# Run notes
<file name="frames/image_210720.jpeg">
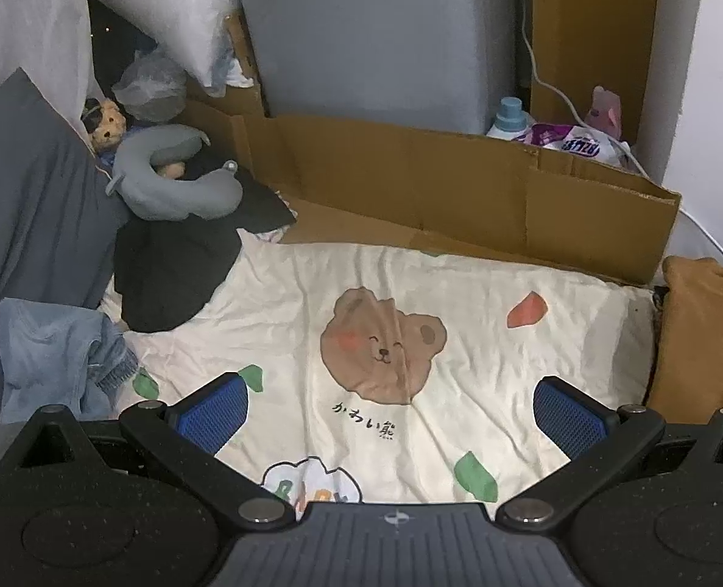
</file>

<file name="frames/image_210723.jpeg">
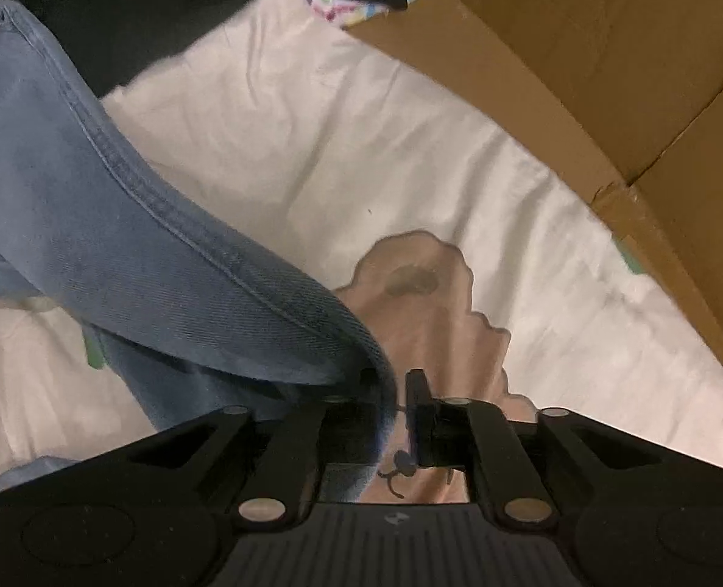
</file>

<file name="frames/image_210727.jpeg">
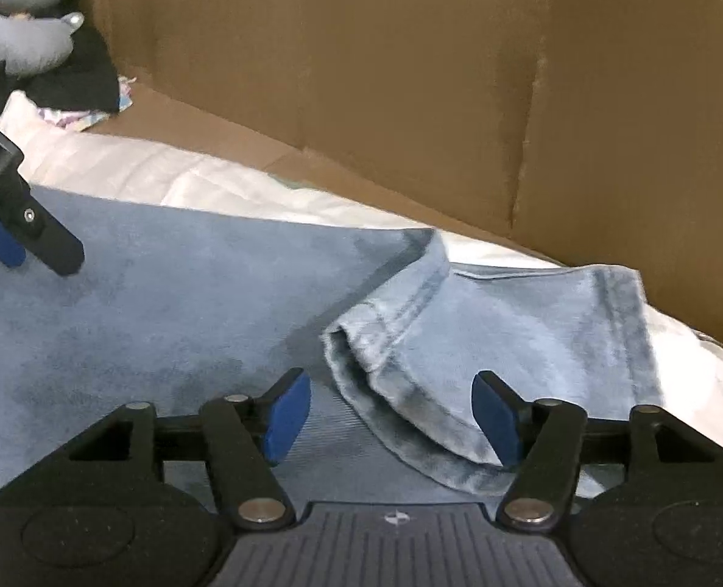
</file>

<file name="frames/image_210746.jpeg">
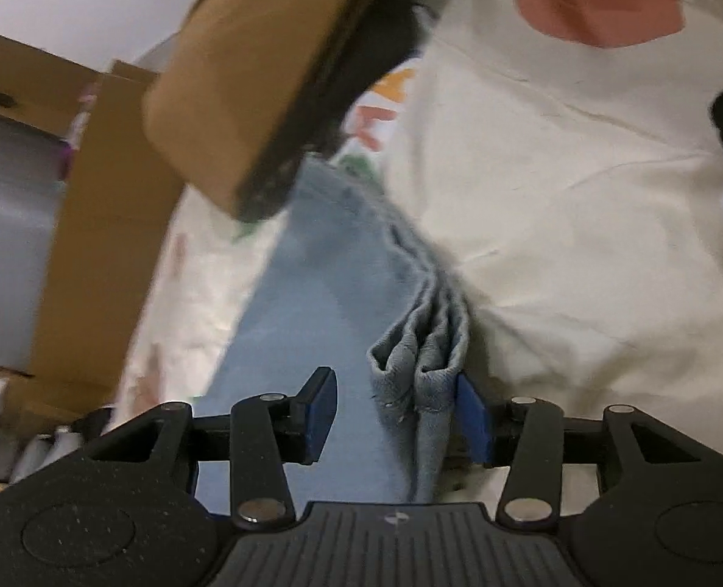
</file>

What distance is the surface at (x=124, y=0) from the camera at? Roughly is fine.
0.49 m
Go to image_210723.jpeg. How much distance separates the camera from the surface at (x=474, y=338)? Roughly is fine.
0.28 m
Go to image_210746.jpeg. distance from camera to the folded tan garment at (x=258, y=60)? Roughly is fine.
0.31 m
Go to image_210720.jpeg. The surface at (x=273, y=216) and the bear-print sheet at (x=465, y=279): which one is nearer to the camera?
The bear-print sheet at (x=465, y=279)
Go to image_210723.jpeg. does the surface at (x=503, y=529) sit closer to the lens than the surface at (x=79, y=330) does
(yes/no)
Yes
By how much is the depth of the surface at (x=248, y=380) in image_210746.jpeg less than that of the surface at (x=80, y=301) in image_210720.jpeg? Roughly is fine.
0.44 m
